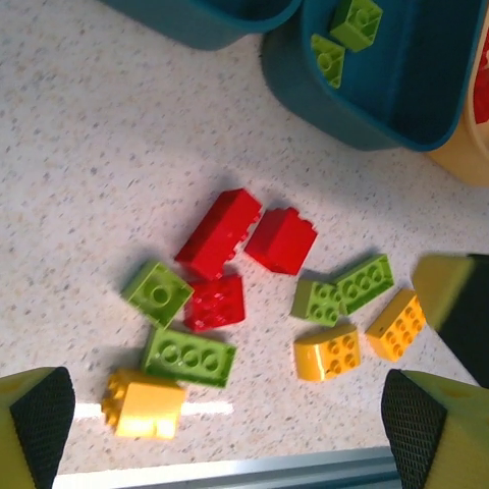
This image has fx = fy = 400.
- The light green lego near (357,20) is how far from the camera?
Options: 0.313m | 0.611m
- 0.313m
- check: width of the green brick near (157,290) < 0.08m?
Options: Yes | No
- Yes
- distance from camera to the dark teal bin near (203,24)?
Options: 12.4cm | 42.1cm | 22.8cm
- 22.8cm
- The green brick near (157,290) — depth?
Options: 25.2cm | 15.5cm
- 25.2cm
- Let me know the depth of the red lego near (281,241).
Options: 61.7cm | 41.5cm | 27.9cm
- 27.9cm
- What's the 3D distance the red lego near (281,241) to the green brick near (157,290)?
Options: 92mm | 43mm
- 92mm
